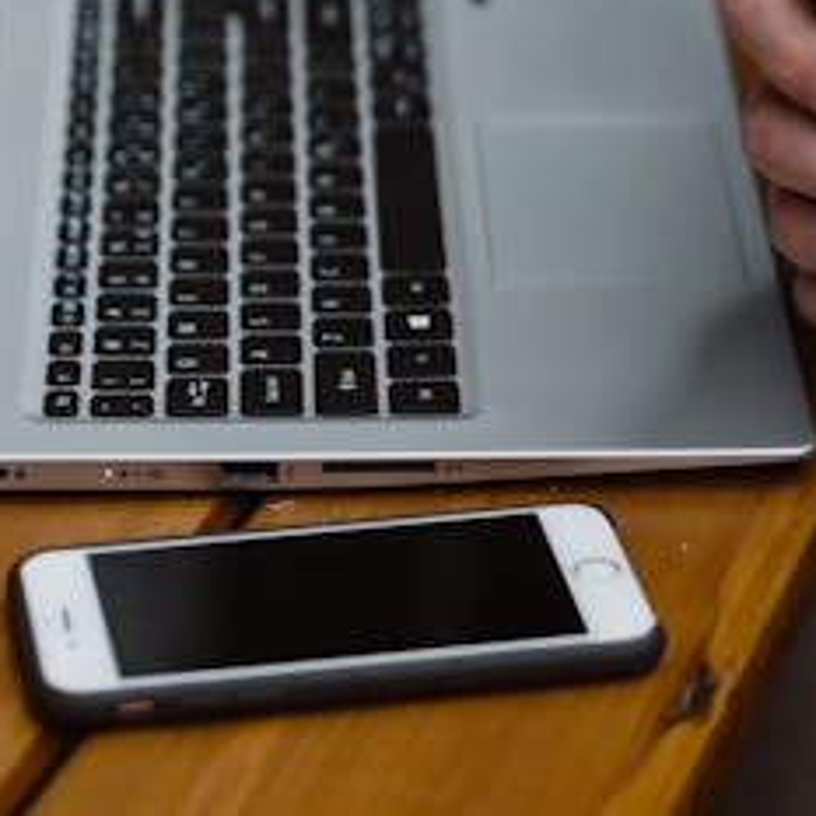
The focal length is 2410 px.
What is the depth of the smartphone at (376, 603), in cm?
67.3
